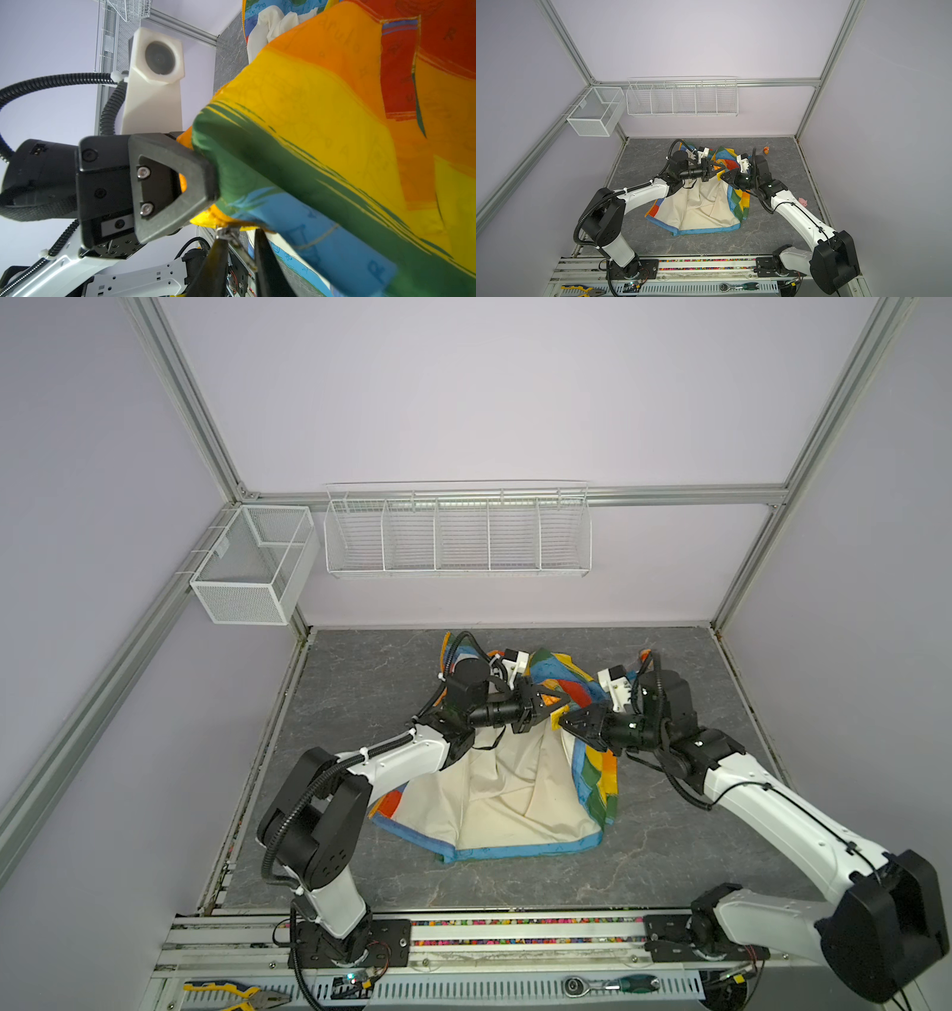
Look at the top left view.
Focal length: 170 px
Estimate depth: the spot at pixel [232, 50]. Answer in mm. Around 594 mm
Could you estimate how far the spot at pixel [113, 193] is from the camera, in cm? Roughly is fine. Around 11 cm
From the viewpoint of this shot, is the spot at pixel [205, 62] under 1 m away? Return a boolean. True
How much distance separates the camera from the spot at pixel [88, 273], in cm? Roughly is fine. Around 23 cm
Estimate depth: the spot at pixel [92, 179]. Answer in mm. Around 103 mm
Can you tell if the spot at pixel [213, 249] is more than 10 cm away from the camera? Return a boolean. False
